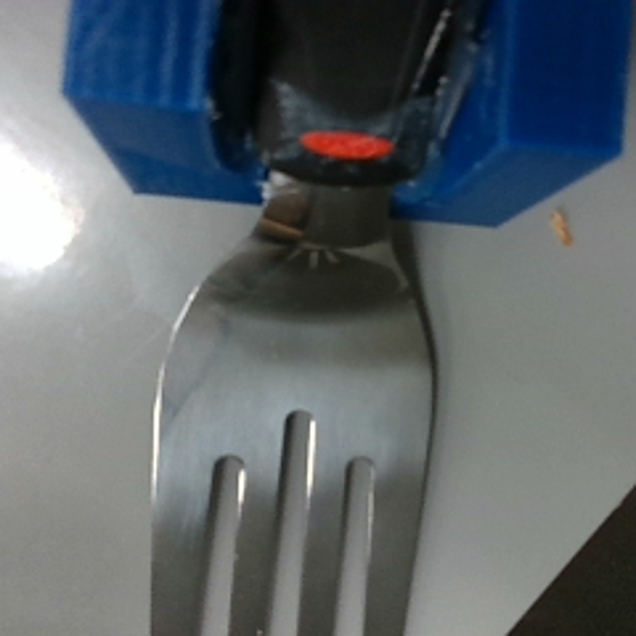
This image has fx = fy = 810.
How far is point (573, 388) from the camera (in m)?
0.138
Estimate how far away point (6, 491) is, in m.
0.126
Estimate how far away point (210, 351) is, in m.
0.122
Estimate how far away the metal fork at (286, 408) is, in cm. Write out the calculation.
Physical size ≈ 4.3 cm
Opposite edges: (158, 406), (431, 411)
Size in pixels = √((431 − 158)² + (411 − 406)²) = 273 px
Distance = focal length × physical size ÷ size in pixels = 810 × 4.3 ÷ 273 = 12.8 cm
